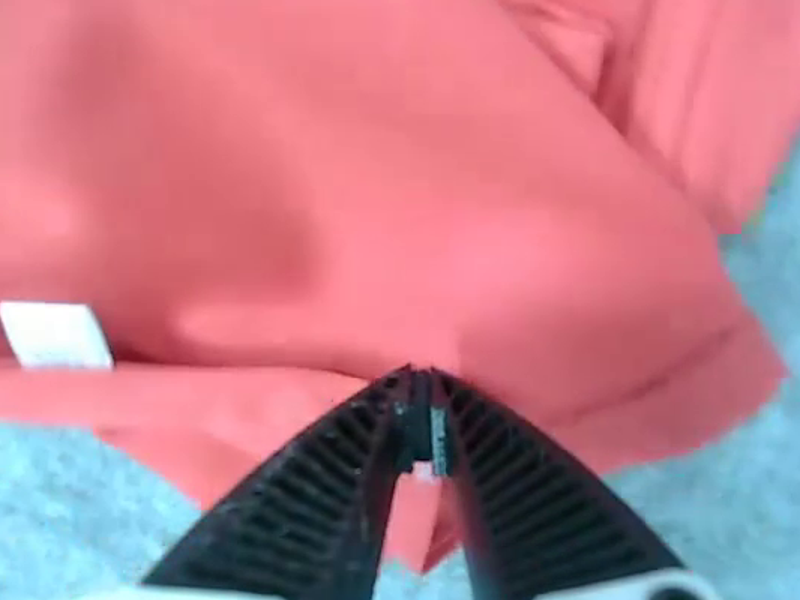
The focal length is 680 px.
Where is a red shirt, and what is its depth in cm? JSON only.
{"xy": [374, 171], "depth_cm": 13.6}
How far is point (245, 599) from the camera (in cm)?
7.7
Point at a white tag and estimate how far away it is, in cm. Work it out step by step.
Pixel: (56, 336)
Edges: (55, 303), (55, 368)
Size in the image = 368 − 303 = 65 px
Actual size ≈ 1.5 cm
Depth = focal length × actual size / size in the image = 680 × 1.5 / 65 = 15.7 cm
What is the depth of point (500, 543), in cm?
8.9
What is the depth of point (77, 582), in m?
0.208
